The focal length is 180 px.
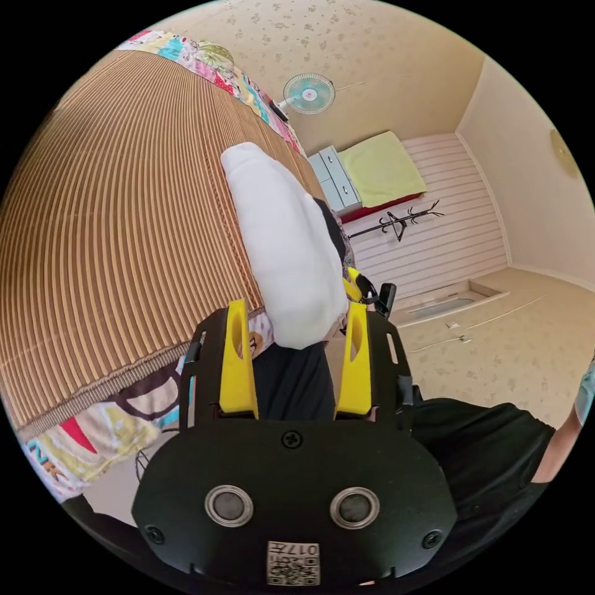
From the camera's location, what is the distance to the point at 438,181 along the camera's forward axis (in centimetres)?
216.6

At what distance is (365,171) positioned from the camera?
2365 mm

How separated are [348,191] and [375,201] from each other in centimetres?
49.9

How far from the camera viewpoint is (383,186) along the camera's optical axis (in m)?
2.354

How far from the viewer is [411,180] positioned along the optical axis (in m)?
2.150

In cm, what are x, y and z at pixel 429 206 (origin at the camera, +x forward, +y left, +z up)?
(240.2, -235.6, 178.3)

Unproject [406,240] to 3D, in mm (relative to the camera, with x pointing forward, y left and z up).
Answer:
(2795, -1975, 1164)

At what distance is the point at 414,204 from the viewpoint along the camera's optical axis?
2.504 m

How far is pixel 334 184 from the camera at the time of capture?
246.3 centimetres

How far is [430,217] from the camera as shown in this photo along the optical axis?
2465 mm

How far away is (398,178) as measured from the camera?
2.218 meters

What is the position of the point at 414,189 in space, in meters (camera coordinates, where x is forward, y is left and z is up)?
(2.186, -1.890, 1.885)

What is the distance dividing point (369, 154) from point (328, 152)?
2.378 feet

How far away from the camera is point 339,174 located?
93.77 inches
